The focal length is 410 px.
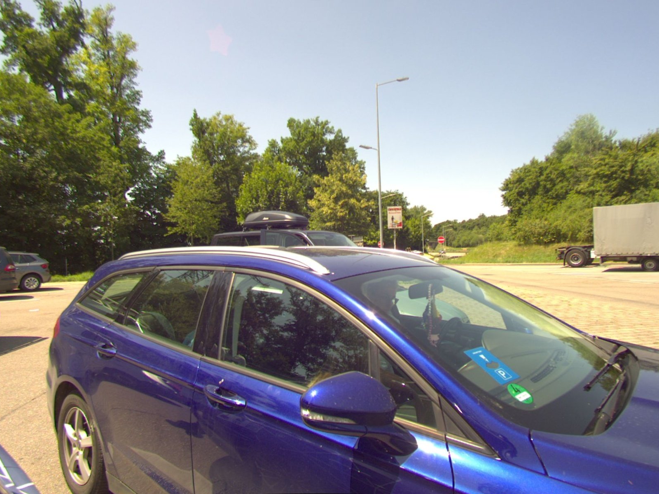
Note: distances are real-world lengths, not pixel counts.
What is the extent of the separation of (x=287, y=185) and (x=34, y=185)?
60.8 ft

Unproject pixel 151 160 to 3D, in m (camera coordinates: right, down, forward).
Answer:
(-18.73, -8.83, 42.61)

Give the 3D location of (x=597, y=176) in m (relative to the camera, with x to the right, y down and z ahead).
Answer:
(24.55, -6.25, 38.38)

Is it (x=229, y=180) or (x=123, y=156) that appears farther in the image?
(x=229, y=180)

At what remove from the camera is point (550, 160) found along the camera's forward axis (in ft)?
163

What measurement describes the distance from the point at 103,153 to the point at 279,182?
13.4 meters

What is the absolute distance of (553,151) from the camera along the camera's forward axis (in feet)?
163

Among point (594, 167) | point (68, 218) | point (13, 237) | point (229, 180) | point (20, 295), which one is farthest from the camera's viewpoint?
point (229, 180)

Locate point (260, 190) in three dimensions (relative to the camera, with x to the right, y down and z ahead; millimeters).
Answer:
(-5875, -4635, 34452)

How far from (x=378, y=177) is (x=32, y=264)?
19.5 m

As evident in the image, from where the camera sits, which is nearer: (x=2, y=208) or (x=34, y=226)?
(x=2, y=208)

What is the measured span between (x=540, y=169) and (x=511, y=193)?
4.00 metres

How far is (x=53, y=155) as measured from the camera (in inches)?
974

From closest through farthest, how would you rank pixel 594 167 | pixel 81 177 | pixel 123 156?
pixel 81 177 → pixel 123 156 → pixel 594 167

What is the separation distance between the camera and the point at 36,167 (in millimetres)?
26822

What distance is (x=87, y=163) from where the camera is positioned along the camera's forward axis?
2720 centimetres

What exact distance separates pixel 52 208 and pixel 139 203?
42.6ft

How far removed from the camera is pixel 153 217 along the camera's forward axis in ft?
131

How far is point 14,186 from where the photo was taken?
25.0m

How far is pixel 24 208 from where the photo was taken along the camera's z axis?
80.0 ft

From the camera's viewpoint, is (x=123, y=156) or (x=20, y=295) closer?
(x=20, y=295)

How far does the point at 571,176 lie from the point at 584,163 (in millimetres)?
3362

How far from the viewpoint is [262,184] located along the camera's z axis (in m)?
34.9
